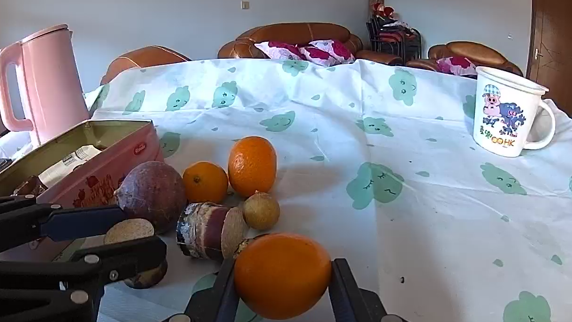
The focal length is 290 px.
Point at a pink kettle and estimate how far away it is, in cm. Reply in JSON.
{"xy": [50, 90], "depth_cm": 37.2}
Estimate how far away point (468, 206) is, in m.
0.201
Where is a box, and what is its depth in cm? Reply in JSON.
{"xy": [126, 143], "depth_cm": 23.1}
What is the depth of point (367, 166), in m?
0.237
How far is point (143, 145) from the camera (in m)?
0.250
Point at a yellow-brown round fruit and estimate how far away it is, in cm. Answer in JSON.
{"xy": [283, 272], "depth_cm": 10.2}
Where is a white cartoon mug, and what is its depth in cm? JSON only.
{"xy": [507, 101], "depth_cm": 24.3}
